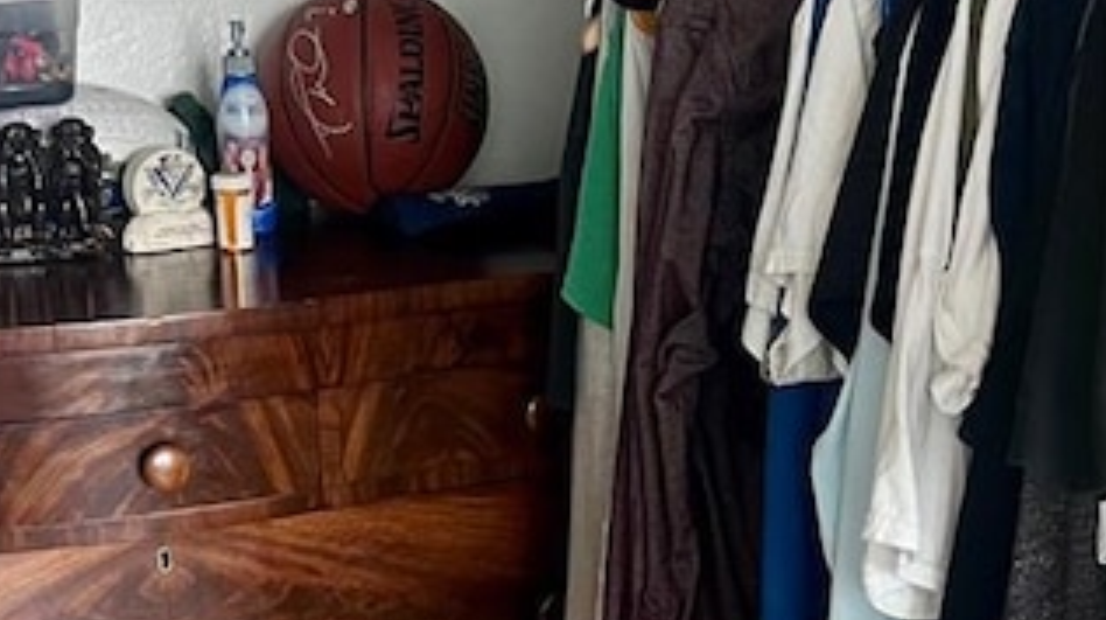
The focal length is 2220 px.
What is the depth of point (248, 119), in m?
2.176
